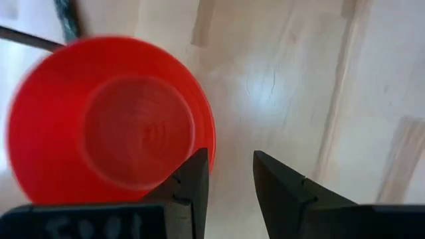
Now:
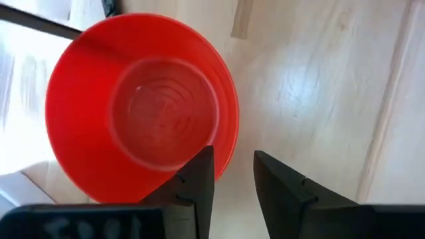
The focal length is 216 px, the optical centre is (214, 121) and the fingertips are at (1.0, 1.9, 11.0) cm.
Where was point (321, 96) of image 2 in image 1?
[277, 102]
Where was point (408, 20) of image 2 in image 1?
[349, 32]
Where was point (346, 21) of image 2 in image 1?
[297, 33]
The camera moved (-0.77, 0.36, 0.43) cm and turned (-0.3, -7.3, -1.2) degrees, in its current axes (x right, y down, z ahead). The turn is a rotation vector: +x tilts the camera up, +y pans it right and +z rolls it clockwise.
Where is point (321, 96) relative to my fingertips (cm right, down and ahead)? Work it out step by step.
Same point in image 1: (277, 102)
Lens distortion: small
Without the rotation = (277, 102) rotated by (0.3, 7.3, 1.2) degrees = (309, 102)
Shift in x = 309 - 321 = -12 px
Pixels from centre = 309 - 214 = 95 px
Depth = (focal length × move right - pixels from centre × move ahead) / shift = (216 × (-0.77) - 95 × 0.43) / (-12) = (-166.32 - 40.85) / (-12) = -207.17 / (-12) = 17.3 cm
Right of the camera = (x - centre x) × depth / focal length = (321 - 214) × 17.3 / 216 = 8.6 cm
Down from the camera = (y - centre y) × depth / focal length = (96 - 121) × 17.3 / 216 = -2.0 cm
From the fingertips = (right, down, depth) - fingertips = (8.6, -2.0, 17.3) - (1.0, 1.9, 11.0) = (7.6, -3.9, 6.3) cm
Is that point where the fingertips would close? no
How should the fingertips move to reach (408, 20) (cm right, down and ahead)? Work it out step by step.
Same point in image 1: (349, 32)
Lens distortion: small
Without the rotation = (349, 32) rotated by (0.3, 7.3, 1.2) degrees = (393, 25)
Shift in x = 393 - 408 = -15 px
Pixels from centre = 393 - 214 = 179 px
Depth = (focal length × move right - pixels from centre × move ahead) / shift = (216 × (-0.77) - 179 × 0.43) / (-15) = (-166.32 - 76.97) / (-15) = -243.29 / (-15) = 16.2 cm
Right of the camera ≈ 14.7 cm
Down from the camera ≈ -7.7 cm
From the fingertips = (right, down, depth) - fingertips = (14.7, -7.7, 16.2) - (1.0, 1.9, 11.0) = (13.7, -9.6, 5.2) cm
Is that point where the fingertips would close? no
